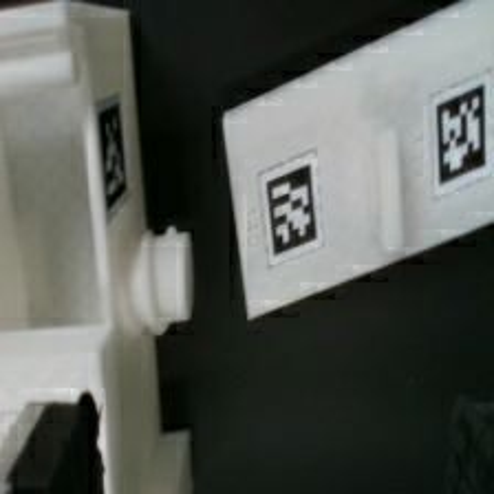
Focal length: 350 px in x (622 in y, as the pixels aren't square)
- the flat marker board depth value: 0.154 meters
- distance the round white peg at (x=166, y=276) to the flat marker board at (x=353, y=188): 0.083 meters
- width of the round white peg in scene: 0.022 meters
- depth to the round white peg: 0.134 meters
